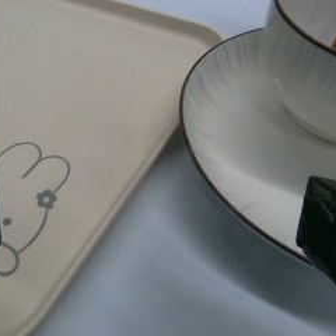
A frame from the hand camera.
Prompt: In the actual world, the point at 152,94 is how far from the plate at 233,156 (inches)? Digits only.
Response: 2.9

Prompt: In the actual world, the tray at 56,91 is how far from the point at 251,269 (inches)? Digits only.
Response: 6.7

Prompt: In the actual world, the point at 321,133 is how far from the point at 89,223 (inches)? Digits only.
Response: 5.5

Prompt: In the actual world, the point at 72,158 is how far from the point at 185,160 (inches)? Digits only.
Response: 2.7

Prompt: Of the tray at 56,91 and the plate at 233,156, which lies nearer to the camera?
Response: plate

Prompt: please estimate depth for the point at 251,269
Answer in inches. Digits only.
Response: 6.0

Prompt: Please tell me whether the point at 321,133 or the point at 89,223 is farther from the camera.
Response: point at 321,133

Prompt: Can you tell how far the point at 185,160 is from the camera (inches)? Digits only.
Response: 7.4

